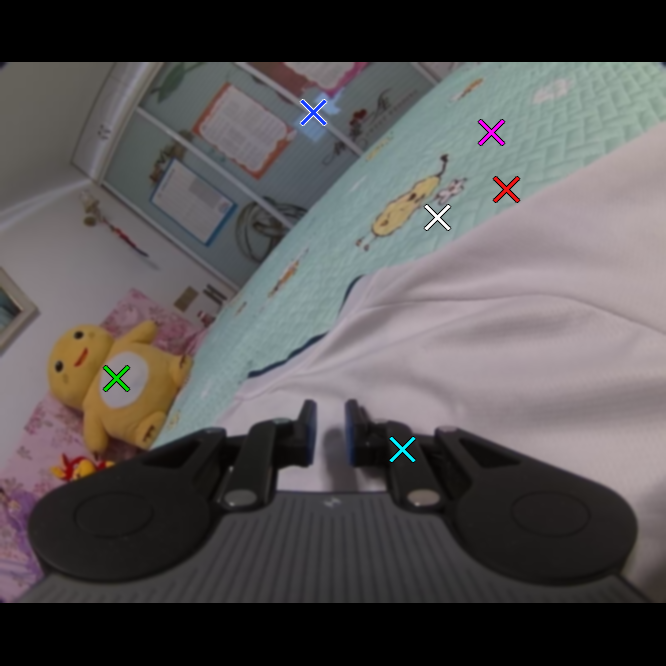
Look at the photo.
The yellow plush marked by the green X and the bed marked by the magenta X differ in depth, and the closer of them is the bed.
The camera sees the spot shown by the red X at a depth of 15.4cm.
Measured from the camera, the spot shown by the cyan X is 7.6cm away.
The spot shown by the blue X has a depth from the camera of 151.3cm.
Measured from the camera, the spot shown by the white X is 20.8cm away.
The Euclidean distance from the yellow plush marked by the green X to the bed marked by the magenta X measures 120.0cm.
